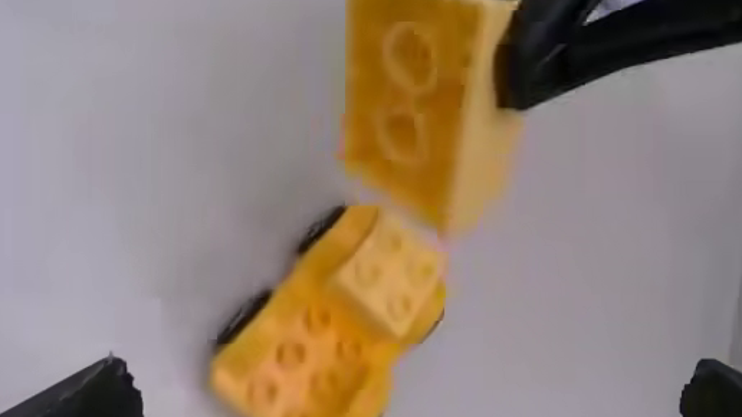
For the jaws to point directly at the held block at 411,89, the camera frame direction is up.
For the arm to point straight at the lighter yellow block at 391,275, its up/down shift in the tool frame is 48 millimetres down.
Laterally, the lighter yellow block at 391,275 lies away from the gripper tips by 5 millimetres left.
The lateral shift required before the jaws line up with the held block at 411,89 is 1 millimetre right.
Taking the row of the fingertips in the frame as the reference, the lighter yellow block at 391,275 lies above it.
